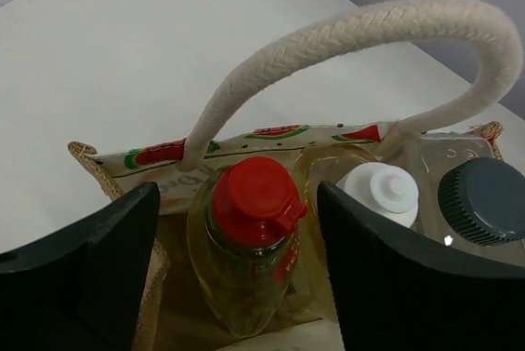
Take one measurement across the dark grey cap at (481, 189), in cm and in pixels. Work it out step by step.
True size ~ 3.6 cm
Edges: (481, 157), (481, 243)
Size in pixels = 243 - 157 = 86 px
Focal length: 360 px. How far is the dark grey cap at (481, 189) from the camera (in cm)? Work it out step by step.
Distance = focal length * true size / size in pixels = 360 * 3.6 / 86 = 15.1 cm
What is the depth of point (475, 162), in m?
0.154
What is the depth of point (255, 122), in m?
0.356
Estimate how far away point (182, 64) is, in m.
0.379
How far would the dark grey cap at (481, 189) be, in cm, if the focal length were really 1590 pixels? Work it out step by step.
Distance = focal length * true size / size in pixels = 1590 * 3.6 / 86 = 66.6 cm
